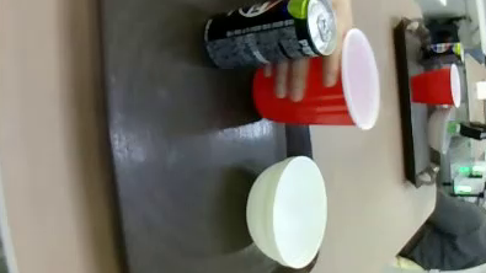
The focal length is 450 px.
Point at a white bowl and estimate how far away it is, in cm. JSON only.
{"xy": [287, 202], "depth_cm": 42.1}
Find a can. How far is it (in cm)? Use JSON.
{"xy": [271, 32], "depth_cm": 36.2}
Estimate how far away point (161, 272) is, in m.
0.36
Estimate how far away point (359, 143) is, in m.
0.71
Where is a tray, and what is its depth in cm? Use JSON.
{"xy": [191, 143], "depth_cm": 40.1}
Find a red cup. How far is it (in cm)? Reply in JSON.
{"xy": [434, 87], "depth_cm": 86.1}
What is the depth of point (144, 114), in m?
0.36
